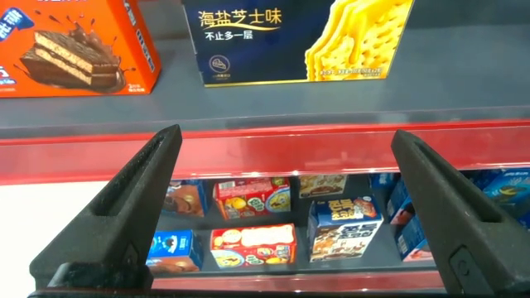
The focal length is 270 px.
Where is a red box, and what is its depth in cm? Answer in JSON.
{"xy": [252, 245], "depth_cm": 52.1}
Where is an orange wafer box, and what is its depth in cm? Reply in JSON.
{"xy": [78, 50], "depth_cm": 25.1}
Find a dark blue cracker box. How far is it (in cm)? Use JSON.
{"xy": [175, 252], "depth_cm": 51.8}
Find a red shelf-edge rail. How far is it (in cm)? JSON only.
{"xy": [319, 149], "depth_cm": 24.6}
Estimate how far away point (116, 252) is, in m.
0.072
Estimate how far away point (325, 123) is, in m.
0.267
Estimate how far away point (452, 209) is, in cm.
8.5
